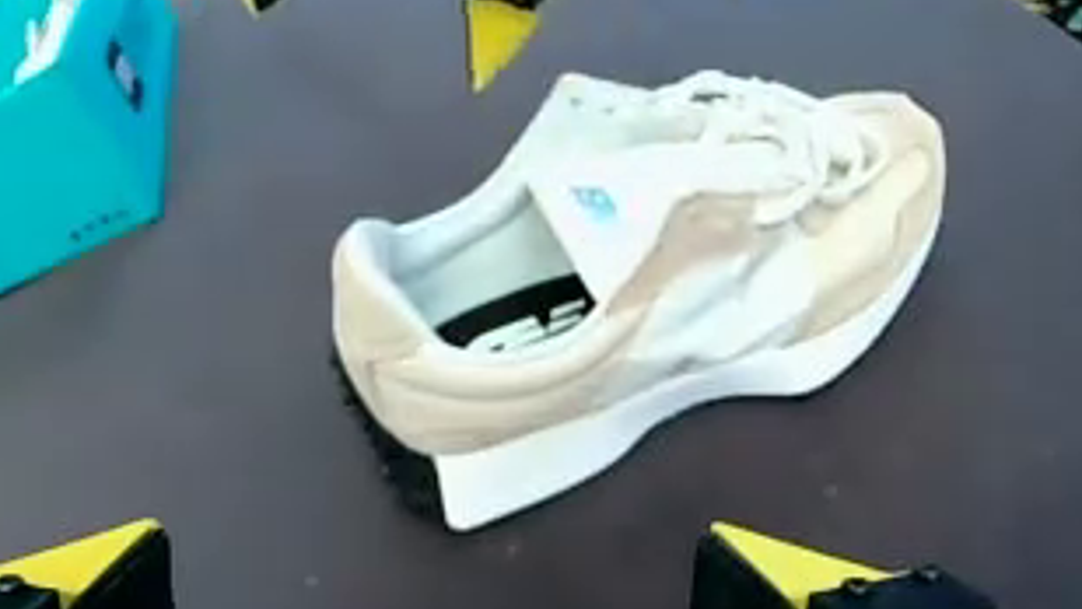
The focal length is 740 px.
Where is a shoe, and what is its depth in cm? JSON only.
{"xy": [698, 239], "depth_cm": 22.7}
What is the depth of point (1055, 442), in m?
0.219
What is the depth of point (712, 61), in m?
0.446
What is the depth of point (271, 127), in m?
0.536
